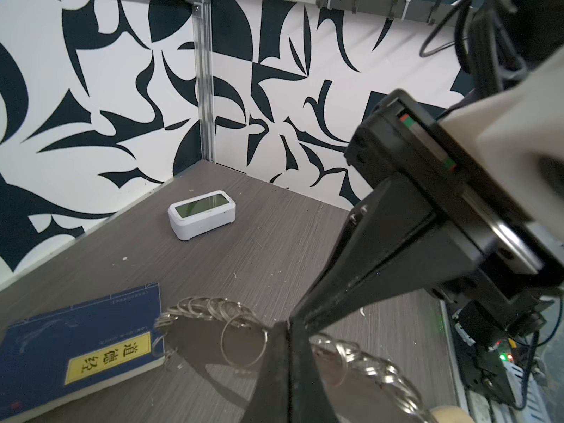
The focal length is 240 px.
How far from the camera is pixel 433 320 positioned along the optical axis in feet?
1.47

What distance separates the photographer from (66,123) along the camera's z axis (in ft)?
1.41

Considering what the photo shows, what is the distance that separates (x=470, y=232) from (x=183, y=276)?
452mm

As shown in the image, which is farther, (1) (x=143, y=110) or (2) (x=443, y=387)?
(1) (x=143, y=110)

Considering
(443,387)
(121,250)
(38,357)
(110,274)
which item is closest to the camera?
(38,357)

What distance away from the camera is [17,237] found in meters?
0.42

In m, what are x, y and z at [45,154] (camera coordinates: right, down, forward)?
(-0.412, -0.094, 0.417)

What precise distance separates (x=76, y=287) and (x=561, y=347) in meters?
0.86

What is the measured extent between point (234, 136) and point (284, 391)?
2.548ft

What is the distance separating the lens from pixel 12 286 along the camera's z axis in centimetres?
39.5

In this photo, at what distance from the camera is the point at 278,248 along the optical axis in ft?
1.75

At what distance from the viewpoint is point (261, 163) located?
787mm

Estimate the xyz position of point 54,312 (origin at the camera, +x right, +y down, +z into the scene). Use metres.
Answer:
(-0.336, 0.139, 0.362)

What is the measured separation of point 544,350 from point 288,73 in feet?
2.49

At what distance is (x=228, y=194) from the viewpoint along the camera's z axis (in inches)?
26.15

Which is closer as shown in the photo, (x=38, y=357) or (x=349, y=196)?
(x=38, y=357)

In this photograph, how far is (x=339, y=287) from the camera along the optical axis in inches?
4.06
